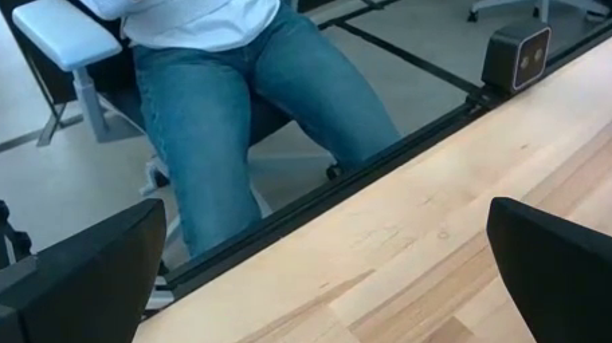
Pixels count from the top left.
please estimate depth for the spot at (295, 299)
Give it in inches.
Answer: 9.5 inches
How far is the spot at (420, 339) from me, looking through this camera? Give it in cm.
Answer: 22.1 centimetres
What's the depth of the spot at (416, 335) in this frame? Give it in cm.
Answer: 22.2 centimetres
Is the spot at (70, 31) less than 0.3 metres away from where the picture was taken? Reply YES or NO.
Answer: NO
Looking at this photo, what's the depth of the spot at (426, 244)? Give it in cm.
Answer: 26.2 centimetres
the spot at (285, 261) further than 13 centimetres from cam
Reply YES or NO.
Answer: YES
